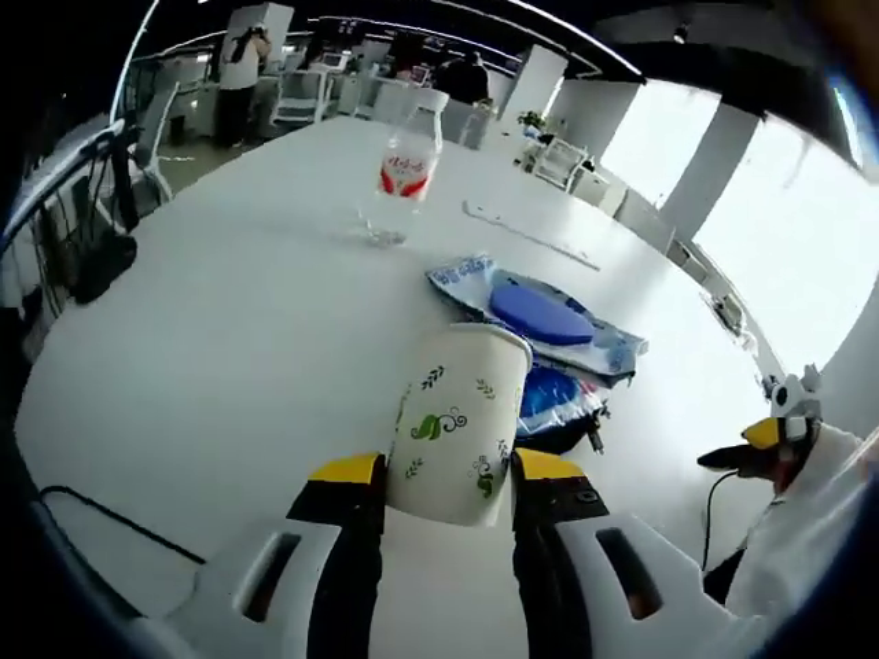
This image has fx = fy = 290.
Please work out how wide the paper cup is.

4.8 cm

